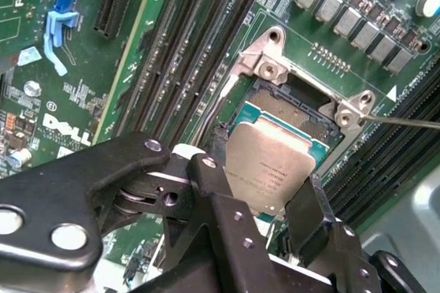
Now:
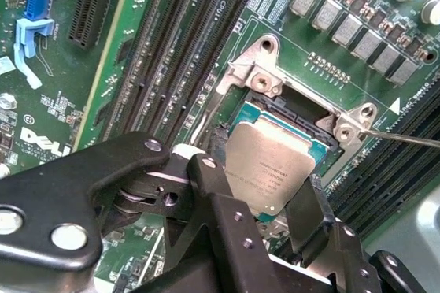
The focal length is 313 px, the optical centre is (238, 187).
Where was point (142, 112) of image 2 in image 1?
[158, 99]
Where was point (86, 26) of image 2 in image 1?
[109, 18]
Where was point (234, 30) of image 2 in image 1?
[244, 22]
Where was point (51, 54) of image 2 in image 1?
[75, 45]
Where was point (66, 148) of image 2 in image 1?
[85, 134]
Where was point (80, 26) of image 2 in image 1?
[104, 18]
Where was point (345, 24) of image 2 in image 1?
[346, 16]
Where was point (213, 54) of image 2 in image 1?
[225, 45]
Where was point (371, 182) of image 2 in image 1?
[369, 166]
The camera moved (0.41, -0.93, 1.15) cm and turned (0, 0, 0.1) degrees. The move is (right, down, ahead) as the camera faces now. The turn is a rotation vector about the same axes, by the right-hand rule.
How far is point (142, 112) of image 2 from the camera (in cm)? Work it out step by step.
In image 1: (158, 99)
Lens distortion: small
With the camera's turn undone = (158, 99) rotated by (0, 0, -0.1) degrees = (158, 99)
Parallax in x = 158 − 142 = 16 px
Pixels from centre = 158 − 238 = -80 px
Depth = (focal length × move right − pixels from centre × move ahead) / parallax = (313 × 0.41 − (-80) × 1.15) / 16 = (128.33 − (-92)) / 16 = 220.33 / 16 = 13.8 cm
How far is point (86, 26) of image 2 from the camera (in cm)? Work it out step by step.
In image 1: (109, 18)
Lens distortion: small
With the camera's turn undone = (109, 18) rotated by (0, 0, -0.1) degrees = (109, 18)
Parallax in x = 109 − 86 = 23 px
Pixels from centre = 109 − 238 = -129 px
Depth = (focal length × move right − pixels from centre × move ahead) / parallax = (313 × 0.41 − (-129) × 1.15) / 23 = (128.33 − (-148.35)) / 23 = 276.68 / 23 = 12.0 cm
